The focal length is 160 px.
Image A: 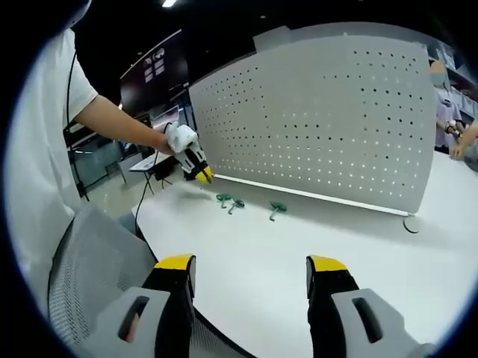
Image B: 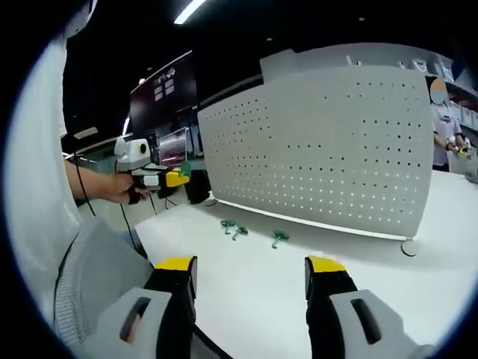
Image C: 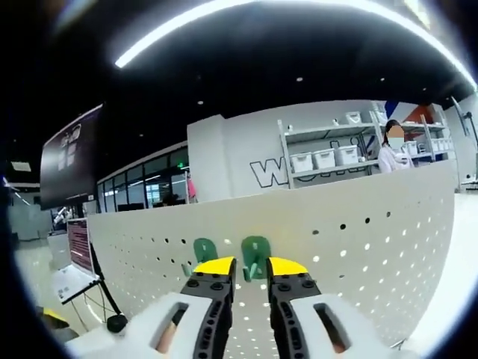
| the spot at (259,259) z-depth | 13 centimeters. |
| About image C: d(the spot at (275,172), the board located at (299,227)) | 257 centimeters. |
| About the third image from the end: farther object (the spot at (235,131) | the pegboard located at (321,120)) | The spot at (235,131). |
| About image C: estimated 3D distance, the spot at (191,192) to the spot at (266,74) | 224 centimeters. |
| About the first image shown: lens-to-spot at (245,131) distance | 43 centimeters. |
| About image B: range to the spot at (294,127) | 34 centimeters. |
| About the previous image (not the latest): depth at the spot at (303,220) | 40 centimeters. |
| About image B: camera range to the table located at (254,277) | 26 centimeters. |
